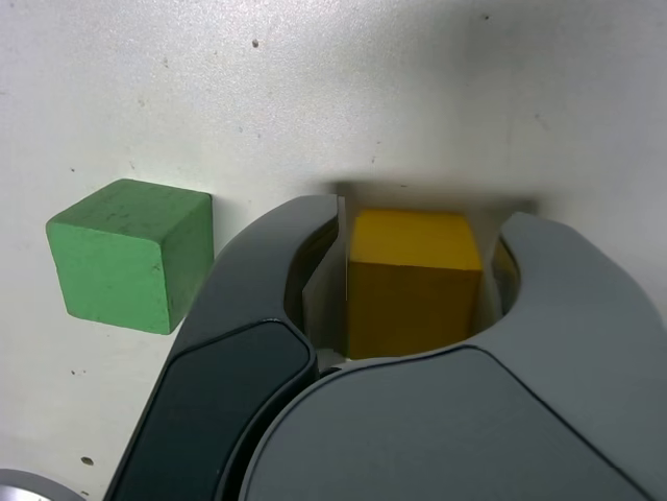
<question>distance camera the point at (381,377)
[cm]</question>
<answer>6.2 centimetres</answer>
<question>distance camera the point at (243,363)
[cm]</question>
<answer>7.0 centimetres</answer>
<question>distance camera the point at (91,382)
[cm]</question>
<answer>23.1 centimetres</answer>
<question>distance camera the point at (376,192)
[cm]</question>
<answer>14.8 centimetres</answer>
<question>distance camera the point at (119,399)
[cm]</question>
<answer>23.5 centimetres</answer>
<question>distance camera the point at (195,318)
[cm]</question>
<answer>8.0 centimetres</answer>
